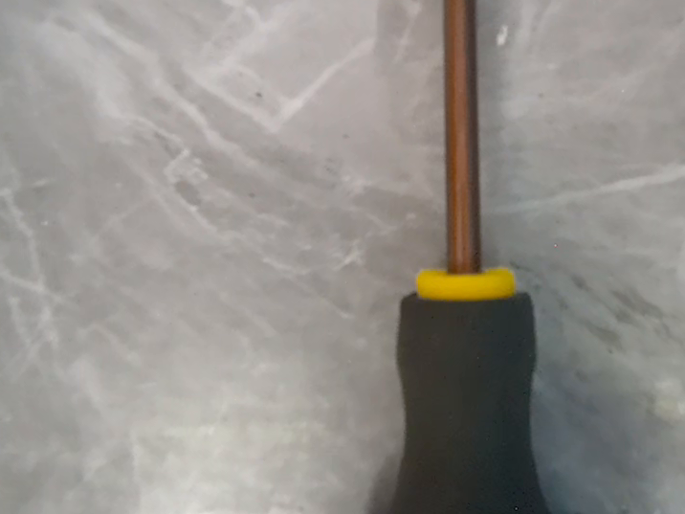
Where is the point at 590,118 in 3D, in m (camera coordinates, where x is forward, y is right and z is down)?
(0.092, 0.038, -0.020)

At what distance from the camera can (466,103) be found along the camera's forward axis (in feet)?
0.306

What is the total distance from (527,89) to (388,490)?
62mm

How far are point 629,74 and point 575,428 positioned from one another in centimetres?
5.2

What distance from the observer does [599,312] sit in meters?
0.094

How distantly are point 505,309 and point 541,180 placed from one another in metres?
0.022

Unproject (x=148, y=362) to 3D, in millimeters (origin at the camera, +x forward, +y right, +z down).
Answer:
(112, -28, 14)

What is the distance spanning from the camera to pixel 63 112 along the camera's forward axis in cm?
11.2

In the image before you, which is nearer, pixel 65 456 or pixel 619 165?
pixel 619 165

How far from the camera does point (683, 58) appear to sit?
88 mm

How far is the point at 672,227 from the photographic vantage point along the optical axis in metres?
0.091

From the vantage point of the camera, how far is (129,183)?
110 mm

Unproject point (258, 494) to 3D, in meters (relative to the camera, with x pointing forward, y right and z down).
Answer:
(0.109, -0.011, 0.034)

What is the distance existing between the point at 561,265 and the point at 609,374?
1.7 cm

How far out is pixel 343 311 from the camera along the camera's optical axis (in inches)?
4.09

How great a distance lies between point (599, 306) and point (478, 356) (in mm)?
24

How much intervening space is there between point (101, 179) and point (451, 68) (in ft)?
0.187

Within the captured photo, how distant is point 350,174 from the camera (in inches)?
4.02

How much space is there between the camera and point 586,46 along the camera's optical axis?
3.61 inches
